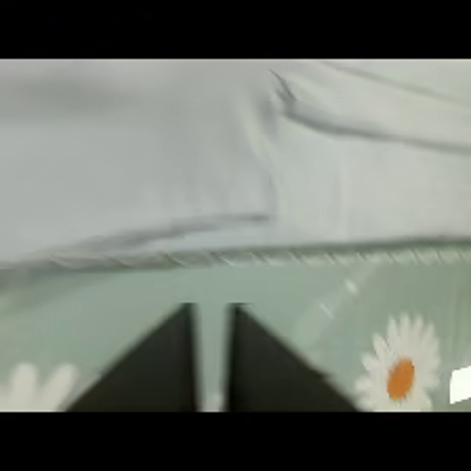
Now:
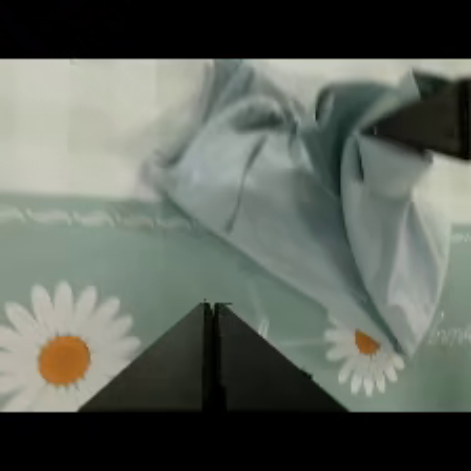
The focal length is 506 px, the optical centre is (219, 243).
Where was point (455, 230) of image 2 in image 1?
out of view
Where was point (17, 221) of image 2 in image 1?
out of view
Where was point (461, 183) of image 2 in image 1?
out of view
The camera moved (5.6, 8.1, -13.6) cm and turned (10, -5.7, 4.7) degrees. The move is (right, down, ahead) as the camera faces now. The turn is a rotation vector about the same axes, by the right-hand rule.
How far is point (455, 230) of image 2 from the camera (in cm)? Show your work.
Same point in image 1: out of view, so can't triangulate
Depth by eye ≈ 61.8 cm
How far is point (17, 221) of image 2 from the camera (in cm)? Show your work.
Same point in image 1: out of view, so can't triangulate
Depth by eye ≈ 37.4 cm
